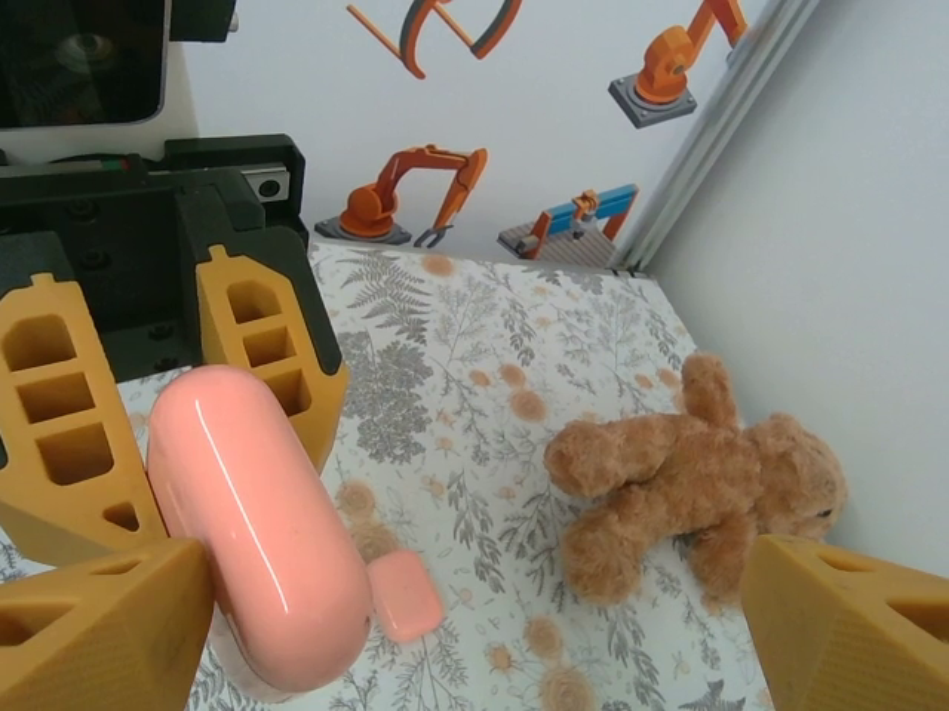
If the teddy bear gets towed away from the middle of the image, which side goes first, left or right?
right
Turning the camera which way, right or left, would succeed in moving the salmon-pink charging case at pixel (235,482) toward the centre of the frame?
left
